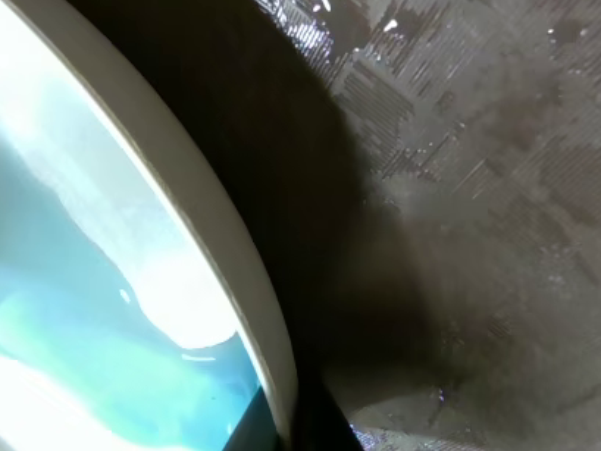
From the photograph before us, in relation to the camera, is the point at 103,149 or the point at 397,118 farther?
the point at 103,149

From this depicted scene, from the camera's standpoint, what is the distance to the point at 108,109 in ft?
0.204

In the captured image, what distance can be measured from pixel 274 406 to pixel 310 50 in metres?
0.053

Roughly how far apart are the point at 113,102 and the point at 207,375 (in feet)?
0.211

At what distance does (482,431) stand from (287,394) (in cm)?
3.3

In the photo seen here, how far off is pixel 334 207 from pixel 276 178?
0.011 m

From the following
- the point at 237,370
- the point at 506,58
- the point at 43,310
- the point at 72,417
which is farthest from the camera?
the point at 72,417

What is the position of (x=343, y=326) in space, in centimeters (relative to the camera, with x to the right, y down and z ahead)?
(0.7, 1.8, 8.4)

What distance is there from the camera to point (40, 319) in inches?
5.08

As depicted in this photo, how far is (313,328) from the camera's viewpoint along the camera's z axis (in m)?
0.088

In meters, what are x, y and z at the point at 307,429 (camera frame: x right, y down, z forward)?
(0.001, 0.031, 0.071)

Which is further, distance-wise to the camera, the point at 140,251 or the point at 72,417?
the point at 72,417

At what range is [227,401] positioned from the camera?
0.345 ft

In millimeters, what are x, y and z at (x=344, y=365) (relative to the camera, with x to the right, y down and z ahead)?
(8, 26, 88)

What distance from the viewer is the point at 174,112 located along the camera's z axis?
8.1 centimetres

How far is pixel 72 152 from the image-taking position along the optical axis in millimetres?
91

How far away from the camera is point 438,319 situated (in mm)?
74

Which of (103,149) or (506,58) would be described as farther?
(103,149)

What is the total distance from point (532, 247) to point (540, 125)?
0.016m

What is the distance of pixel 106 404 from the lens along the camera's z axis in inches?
5.27

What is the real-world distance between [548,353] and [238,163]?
0.055 m

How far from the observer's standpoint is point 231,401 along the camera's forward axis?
104mm

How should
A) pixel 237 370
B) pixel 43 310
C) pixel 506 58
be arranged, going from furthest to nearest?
pixel 43 310, pixel 237 370, pixel 506 58
